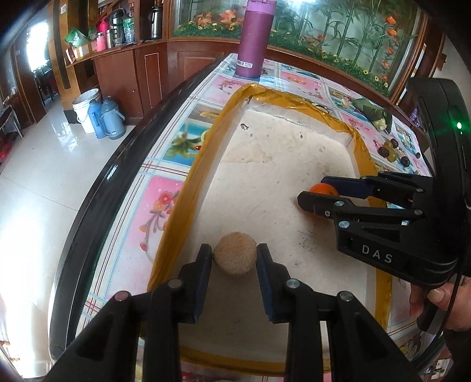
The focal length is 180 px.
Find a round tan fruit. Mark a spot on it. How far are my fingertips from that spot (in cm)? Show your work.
Where the fingertips would meet: at (232, 249), depth ≈ 13.1 cm
Round tan fruit: at (235, 257), depth ≈ 11.1 cm
Ahead = object depth - fingertip depth = 11.1 - 13.1 = -2.0 cm
Right of the fingertips ≈ 0.2 cm
Down from the fingertips ≈ 0.0 cm
Distance = √(ahead² + right² + down²) = √((-2.0)² + 0.2² + 0.0²) = 2.0 cm
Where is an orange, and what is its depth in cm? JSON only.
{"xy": [324, 189], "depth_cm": 15.3}
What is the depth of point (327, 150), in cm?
22.8
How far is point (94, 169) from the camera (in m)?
1.037
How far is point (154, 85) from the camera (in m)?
1.066
